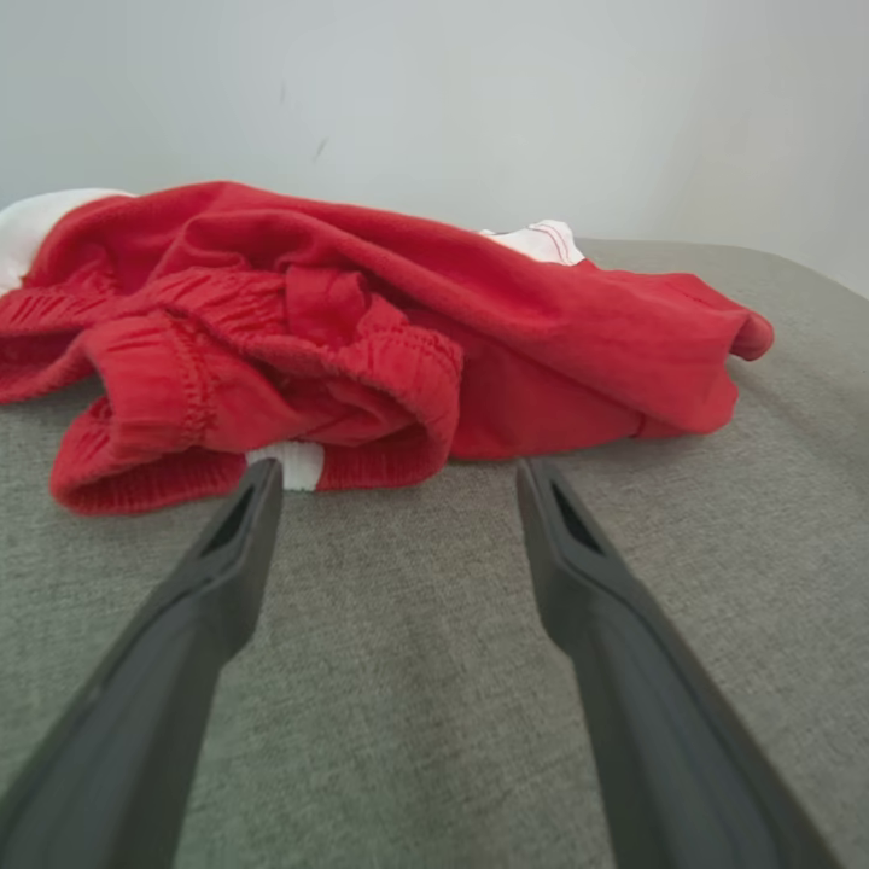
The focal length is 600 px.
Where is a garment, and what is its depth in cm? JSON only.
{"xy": [342, 339], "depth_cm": 13.3}
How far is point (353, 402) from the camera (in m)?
0.130
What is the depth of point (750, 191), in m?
0.679
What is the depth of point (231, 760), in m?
0.103
